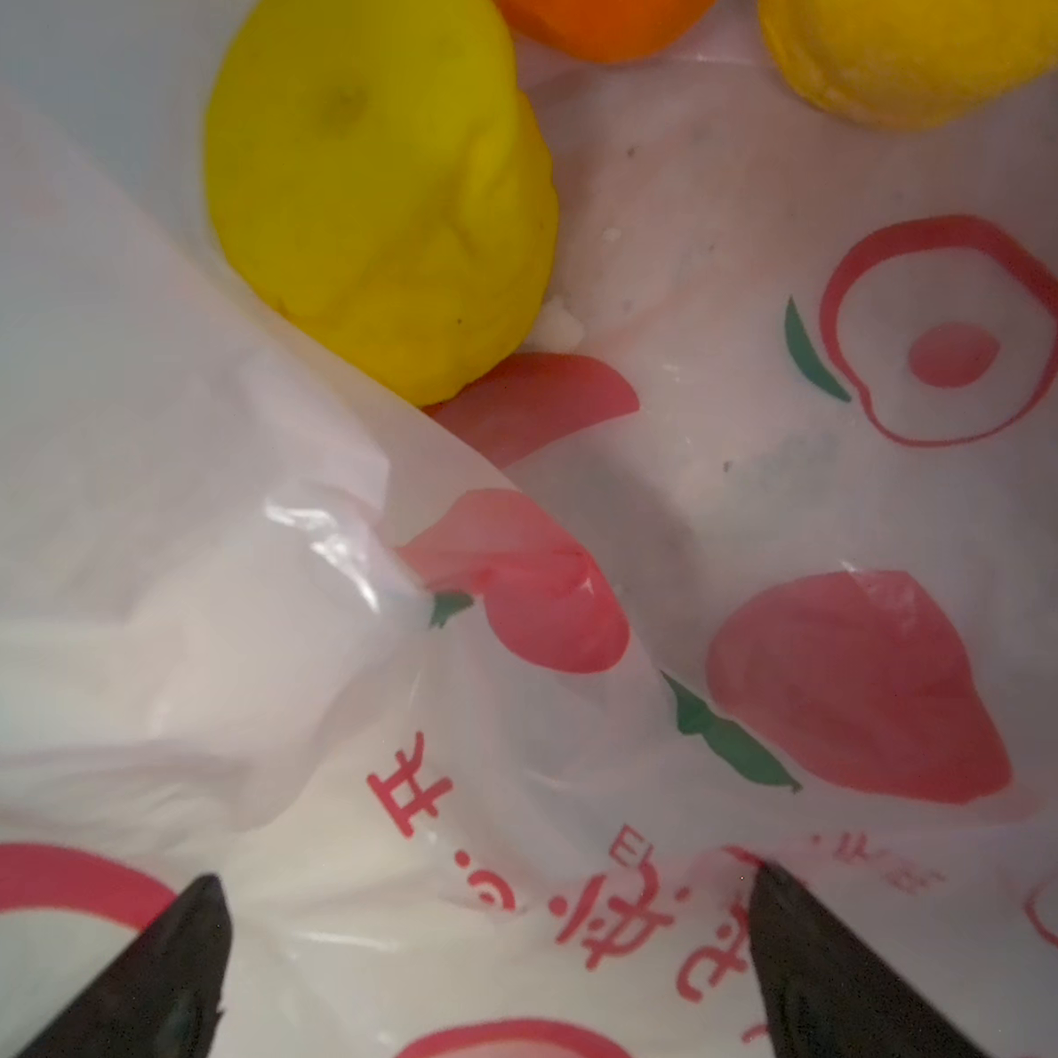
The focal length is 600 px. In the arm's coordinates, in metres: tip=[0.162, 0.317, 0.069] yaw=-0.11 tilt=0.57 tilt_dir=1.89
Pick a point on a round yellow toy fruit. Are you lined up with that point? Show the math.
Round yellow toy fruit: at (380, 190)
Where the gripper would land: (530, 783)
Gap right in the picture: about -0.017 m
Gap up in the picture: about 0.110 m
Picture right, in the arm's axes = (cos(yaw), sin(yaw)) = (cos(-0.11), sin(-0.11)) = (0.994, -0.110)
Picture up, in the arm's axes = (-sin(yaw), cos(yaw)) = (0.110, 0.994)
Move = gap right * picture right + gap up * picture up = -0.017 * (0.994, -0.110) + 0.110 * (0.110, 0.994) = (-0.005, 0.111) m
Goal = tip + move = (0.162, 0.317) + (-0.005, 0.111) = (0.157, 0.428) m
Length of the move = sqrt((-0.005)^2 + 0.111^2) = 0.111 m
Lined up (within 0.02 m)? 0.111 >= 0.02, so no
